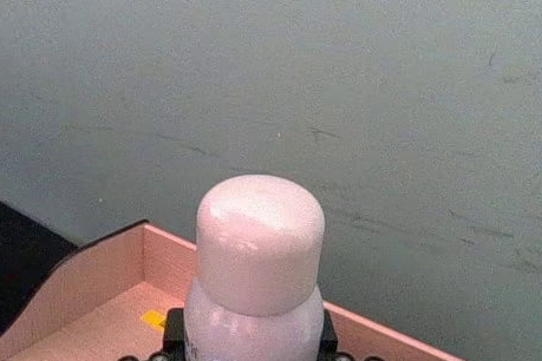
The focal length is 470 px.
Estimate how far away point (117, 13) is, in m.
0.457
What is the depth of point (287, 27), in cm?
34.9
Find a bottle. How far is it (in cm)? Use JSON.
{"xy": [254, 308], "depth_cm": 12.0}
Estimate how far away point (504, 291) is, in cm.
30.5
